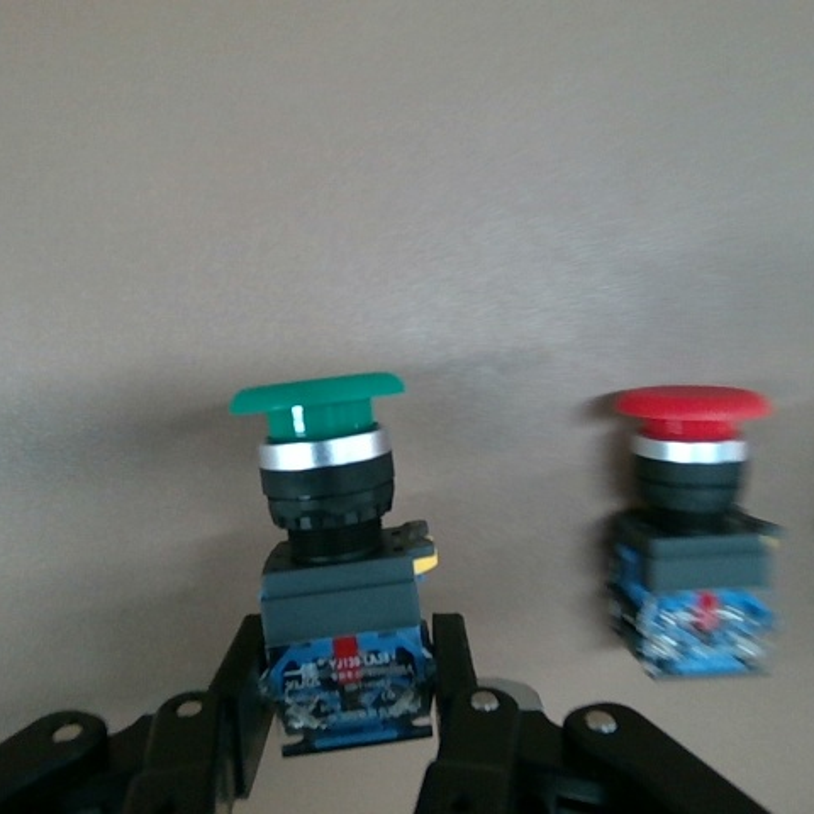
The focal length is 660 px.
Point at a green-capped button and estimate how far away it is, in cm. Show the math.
Pixel: (317, 407)
Opposite edges: (315, 380), (321, 439)
Size in pixels = sqrt((321 - 315)^2 + (439 - 380)^2) = 59 px
Physical size ≈ 1.2 cm
Distance from the camera = focal length * physical size / size in pixels = 660 * 1.2 / 59 = 13.4 cm
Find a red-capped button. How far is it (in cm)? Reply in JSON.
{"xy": [675, 411], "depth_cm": 16.9}
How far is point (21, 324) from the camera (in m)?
0.189
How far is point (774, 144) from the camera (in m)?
0.191
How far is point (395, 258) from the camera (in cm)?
19.1
